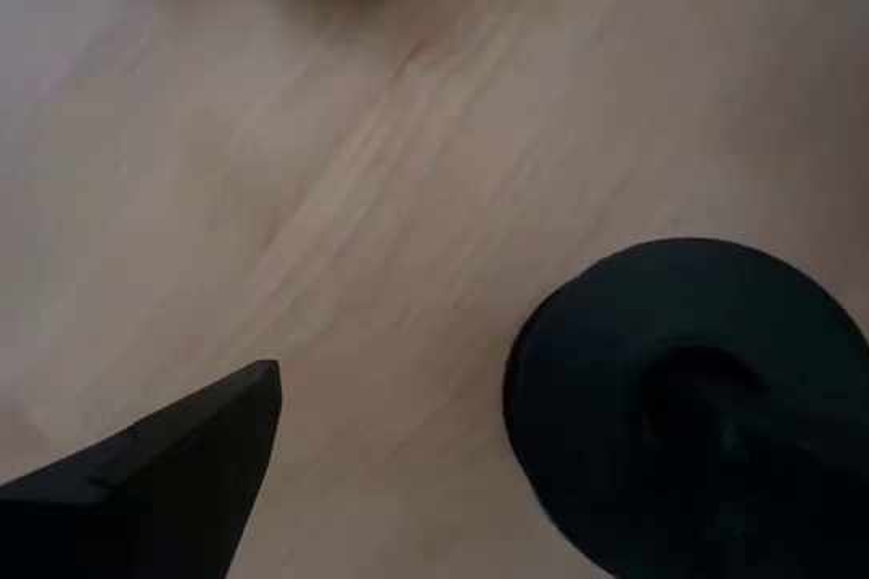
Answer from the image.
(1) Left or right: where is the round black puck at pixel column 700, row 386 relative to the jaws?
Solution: right
